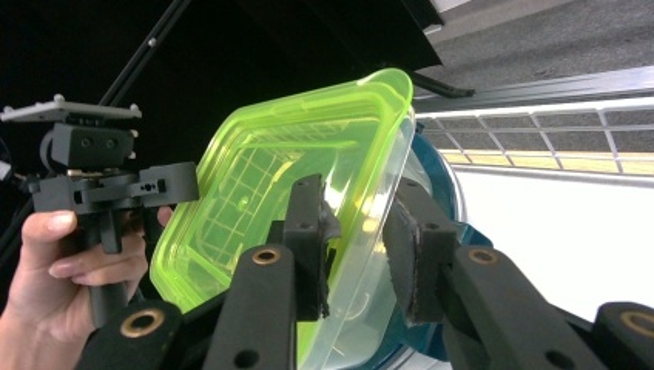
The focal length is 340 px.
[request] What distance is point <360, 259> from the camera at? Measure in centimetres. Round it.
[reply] 9 cm
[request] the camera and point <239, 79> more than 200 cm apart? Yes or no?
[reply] No
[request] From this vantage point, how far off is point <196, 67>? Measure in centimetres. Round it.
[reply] 116 cm
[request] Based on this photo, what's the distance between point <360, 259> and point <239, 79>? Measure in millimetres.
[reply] 1300 mm
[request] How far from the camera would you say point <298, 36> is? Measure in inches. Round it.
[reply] 55 in
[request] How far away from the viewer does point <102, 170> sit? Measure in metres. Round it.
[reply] 0.25 m
